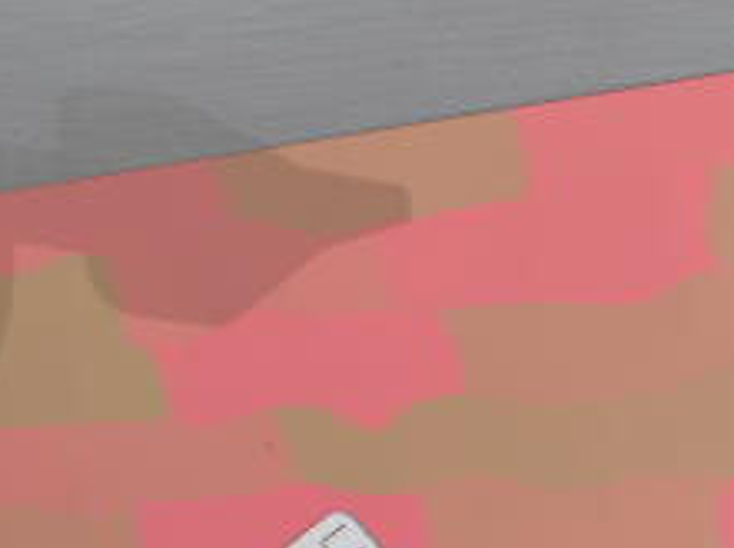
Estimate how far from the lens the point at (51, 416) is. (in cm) approx. 24.1cm
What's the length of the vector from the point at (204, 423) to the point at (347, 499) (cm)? approx. 2.9cm
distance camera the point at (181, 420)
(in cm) approx. 23.1cm
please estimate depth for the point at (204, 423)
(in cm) approx. 22.9cm
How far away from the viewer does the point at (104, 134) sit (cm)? approx. 21.9cm
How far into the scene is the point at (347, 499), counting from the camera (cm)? approx. 22.3cm
